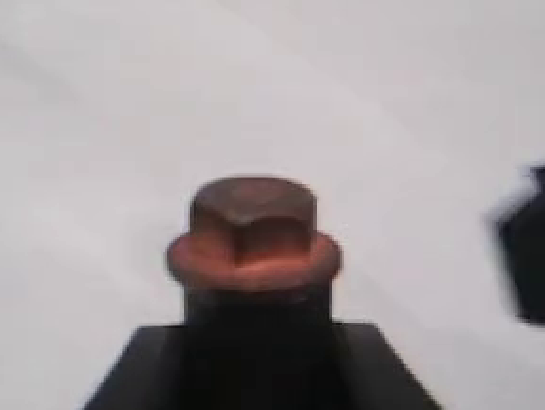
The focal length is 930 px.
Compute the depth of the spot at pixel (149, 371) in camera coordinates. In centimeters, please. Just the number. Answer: 10.1
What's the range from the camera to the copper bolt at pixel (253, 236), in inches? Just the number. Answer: 4.0
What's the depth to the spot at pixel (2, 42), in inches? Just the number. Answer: 20.7
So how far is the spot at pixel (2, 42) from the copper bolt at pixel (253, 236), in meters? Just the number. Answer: 0.461
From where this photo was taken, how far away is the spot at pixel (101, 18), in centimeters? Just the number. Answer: 59.9
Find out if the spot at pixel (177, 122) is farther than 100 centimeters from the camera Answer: no
